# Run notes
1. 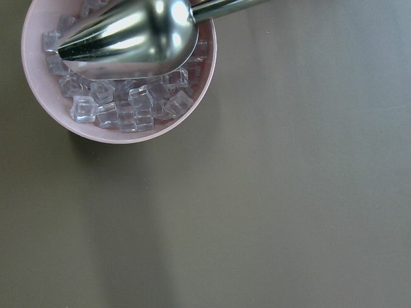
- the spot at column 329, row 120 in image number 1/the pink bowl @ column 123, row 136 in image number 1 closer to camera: The pink bowl @ column 123, row 136 in image number 1
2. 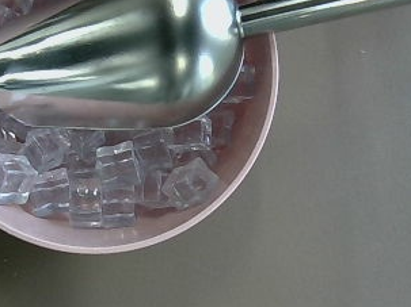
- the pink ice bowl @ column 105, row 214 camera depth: 37.9 cm
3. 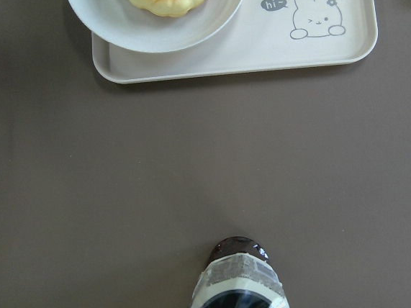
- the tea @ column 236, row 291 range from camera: 17.4 cm
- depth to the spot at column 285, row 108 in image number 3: 35.8 cm
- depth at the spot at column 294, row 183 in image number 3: 34.8 cm
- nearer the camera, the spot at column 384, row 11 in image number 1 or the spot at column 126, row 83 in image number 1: The spot at column 126, row 83 in image number 1
